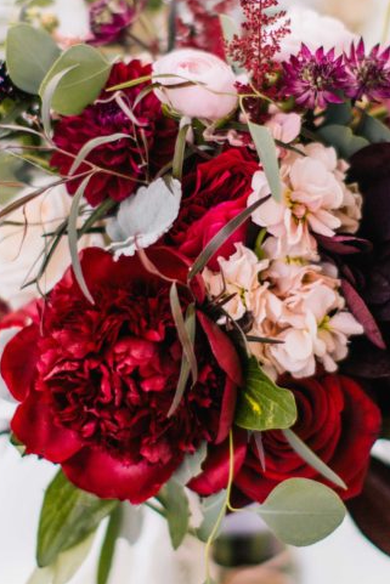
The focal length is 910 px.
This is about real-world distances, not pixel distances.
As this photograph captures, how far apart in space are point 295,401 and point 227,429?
0.04 m

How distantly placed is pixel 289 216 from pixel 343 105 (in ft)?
0.31

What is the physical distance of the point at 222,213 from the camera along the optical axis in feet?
1.56

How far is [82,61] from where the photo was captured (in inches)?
18.7

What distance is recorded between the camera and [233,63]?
0.52 metres

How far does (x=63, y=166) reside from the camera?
0.52 meters

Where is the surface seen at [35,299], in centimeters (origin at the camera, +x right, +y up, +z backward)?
(-10, 0, -60)

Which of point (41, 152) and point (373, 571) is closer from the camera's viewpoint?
point (41, 152)

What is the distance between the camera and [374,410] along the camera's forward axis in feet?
1.70

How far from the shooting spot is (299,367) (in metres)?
0.49

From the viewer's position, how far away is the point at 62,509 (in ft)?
1.88

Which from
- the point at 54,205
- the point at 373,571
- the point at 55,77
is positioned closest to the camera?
the point at 55,77

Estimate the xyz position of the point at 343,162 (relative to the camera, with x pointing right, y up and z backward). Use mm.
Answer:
(83, 73, -503)

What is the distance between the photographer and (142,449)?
486 mm

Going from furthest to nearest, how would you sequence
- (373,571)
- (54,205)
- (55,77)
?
(373,571) → (54,205) → (55,77)

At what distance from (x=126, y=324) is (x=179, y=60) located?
15cm

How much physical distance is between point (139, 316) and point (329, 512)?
0.47 feet

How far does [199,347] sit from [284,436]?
72 millimetres

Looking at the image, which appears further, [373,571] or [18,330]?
[373,571]

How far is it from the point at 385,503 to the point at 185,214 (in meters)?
0.23

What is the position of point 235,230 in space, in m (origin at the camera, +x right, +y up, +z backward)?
(0.02, 0.03, -0.47)

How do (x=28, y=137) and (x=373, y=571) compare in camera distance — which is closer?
(x=28, y=137)

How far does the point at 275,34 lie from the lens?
1.54 feet
